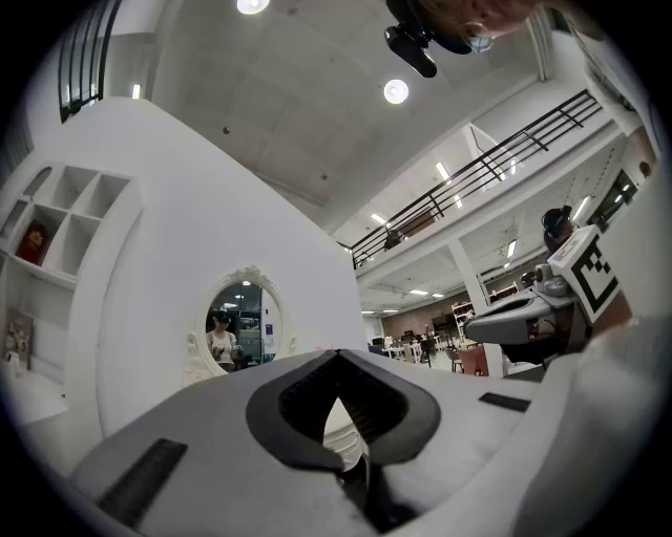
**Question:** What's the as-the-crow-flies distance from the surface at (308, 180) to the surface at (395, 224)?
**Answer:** 3.02 m.

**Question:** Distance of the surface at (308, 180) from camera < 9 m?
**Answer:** Yes.

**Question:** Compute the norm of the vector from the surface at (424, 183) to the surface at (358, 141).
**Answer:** 2.58 m.

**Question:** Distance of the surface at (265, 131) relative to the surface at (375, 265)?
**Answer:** 4.63 m.

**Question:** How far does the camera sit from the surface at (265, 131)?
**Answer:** 3.20 m.

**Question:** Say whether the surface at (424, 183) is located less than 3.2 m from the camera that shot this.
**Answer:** No.

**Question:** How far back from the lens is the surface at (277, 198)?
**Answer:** 1.44 m.

